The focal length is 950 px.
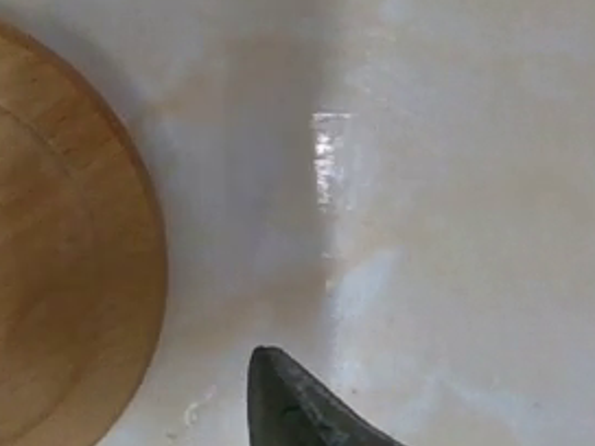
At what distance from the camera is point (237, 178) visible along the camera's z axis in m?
0.159

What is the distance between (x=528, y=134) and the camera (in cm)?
16.4

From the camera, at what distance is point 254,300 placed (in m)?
0.165

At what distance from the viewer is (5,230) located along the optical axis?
15.1cm

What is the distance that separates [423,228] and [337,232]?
0.014 metres

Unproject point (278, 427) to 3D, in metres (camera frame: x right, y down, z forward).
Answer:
(-0.003, 0.026, 0.119)

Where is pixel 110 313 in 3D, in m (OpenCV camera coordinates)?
(-0.032, 0.015, 0.157)

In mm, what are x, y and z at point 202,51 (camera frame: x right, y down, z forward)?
(-16, -28, 153)

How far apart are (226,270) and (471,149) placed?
0.045m

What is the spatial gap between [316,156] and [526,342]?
0.166 ft

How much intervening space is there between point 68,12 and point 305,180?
4.8 centimetres

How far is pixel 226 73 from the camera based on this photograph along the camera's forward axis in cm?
15.4

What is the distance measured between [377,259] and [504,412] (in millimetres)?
38

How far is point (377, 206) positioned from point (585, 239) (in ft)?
0.118

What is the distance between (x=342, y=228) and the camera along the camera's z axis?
0.538 feet

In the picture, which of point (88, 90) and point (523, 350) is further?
point (523, 350)

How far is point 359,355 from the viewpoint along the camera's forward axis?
0.171m

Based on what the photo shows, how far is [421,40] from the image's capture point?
157 mm

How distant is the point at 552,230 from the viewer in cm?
16.9
